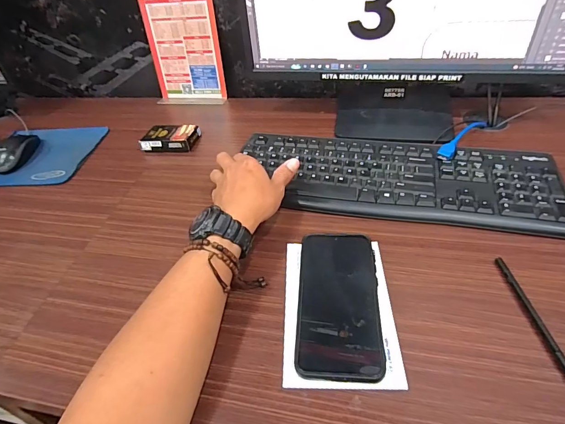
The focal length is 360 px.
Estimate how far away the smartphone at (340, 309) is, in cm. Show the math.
Edges: (347, 234), (339, 381)
Physical size across the line of sight ≈ 15.2 cm
Size in the image = √((347 − 339)² + (381 − 234)²) = 147 px
Depth = focal length × physical size ÷ size in the image = 360 × 15.2 ÷ 147 = 37.2 cm
